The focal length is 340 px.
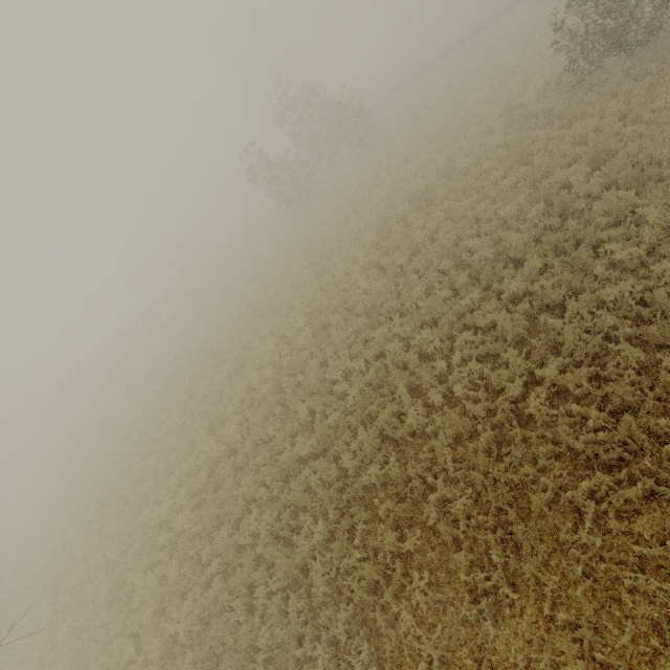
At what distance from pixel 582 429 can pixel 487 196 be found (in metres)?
9.26

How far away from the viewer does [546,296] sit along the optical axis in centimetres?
816

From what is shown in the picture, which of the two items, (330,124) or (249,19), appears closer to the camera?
(330,124)

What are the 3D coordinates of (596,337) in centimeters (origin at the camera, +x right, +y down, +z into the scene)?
(539, 5, 692)

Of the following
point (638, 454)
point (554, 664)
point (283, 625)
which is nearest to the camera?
point (554, 664)

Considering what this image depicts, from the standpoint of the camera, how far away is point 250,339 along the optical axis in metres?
16.8

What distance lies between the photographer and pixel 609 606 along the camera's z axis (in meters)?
4.79

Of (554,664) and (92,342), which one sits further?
(92,342)

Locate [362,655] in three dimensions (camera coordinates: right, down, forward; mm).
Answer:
(473, 5470, 5711)

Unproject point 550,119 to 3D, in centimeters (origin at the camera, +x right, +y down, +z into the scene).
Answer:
(860, -860, 1339)

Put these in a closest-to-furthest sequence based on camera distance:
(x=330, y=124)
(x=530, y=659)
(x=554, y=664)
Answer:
(x=554, y=664), (x=530, y=659), (x=330, y=124)

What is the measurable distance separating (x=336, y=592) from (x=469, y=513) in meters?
3.22

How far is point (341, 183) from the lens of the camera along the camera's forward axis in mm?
24281

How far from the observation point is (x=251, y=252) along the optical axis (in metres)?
26.1

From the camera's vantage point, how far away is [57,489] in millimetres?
19562

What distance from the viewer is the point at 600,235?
8.25 meters

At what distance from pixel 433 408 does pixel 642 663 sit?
5014mm

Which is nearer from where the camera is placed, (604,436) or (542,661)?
(542,661)

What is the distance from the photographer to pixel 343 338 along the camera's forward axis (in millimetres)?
11953

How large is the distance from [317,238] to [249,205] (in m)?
24.2

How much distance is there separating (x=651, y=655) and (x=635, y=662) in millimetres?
210
